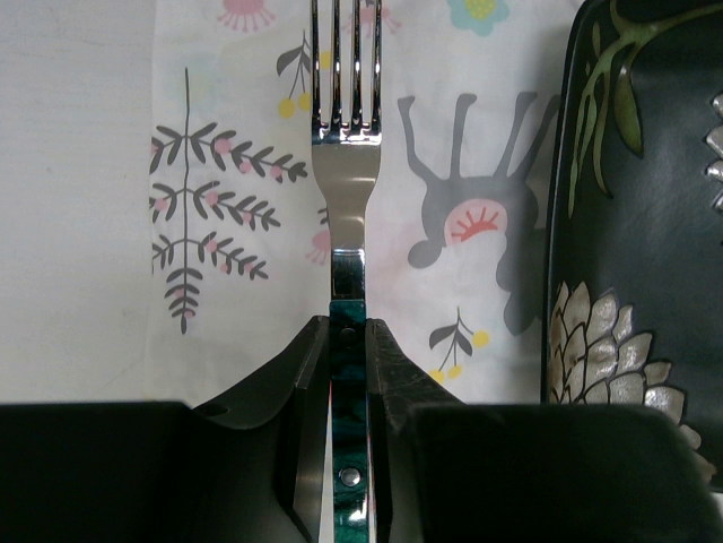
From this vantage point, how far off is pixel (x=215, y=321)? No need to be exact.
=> Close to 20 cm.
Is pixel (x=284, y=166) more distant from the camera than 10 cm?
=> yes
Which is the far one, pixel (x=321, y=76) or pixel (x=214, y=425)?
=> The farther one is pixel (x=321, y=76).
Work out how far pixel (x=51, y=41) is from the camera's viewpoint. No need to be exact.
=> Roughly 20 cm.
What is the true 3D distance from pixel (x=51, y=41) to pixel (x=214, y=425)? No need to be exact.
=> My estimate is 24 cm.
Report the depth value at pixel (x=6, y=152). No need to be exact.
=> It's roughly 21 cm from the lens.
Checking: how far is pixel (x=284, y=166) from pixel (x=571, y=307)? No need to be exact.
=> I'd say 14 cm.
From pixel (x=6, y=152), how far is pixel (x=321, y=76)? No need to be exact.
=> Looks like 16 cm.
